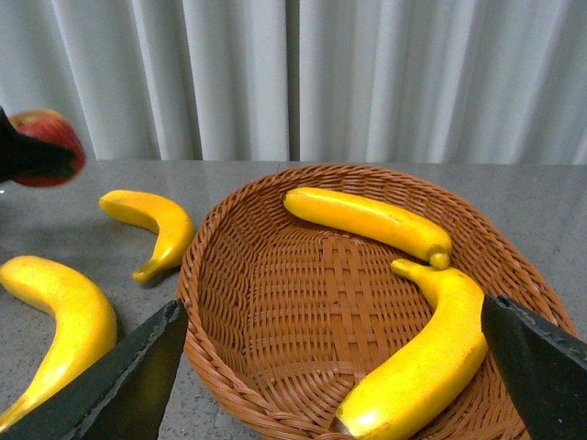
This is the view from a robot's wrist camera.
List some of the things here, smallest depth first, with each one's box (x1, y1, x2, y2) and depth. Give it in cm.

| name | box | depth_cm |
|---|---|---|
| yellow banana | [331, 258, 488, 440] | 19.3 |
| yellow banana | [0, 256, 116, 432] | 24.7 |
| brown wicker basket | [178, 165, 576, 440] | 30.1 |
| yellow banana | [283, 187, 452, 269] | 34.3 |
| yellow banana | [98, 190, 195, 282] | 37.3 |

